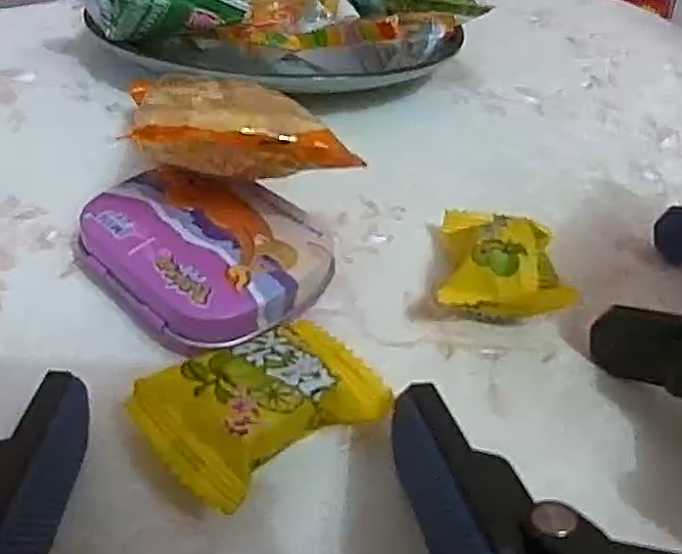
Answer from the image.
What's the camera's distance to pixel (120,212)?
About 14.5 centimeters from the camera.
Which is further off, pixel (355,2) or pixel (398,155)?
Farther: pixel (355,2)
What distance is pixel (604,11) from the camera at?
Roughly 38.8 centimeters from the viewpoint.
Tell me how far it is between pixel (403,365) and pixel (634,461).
It's about 6.1 centimeters.
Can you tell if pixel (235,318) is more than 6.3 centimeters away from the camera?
Yes
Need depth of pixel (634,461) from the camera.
13.1 centimeters or so.
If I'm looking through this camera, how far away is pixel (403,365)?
I'd say 14.4 centimeters.
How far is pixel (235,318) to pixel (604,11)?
Just about 38.7 centimeters.
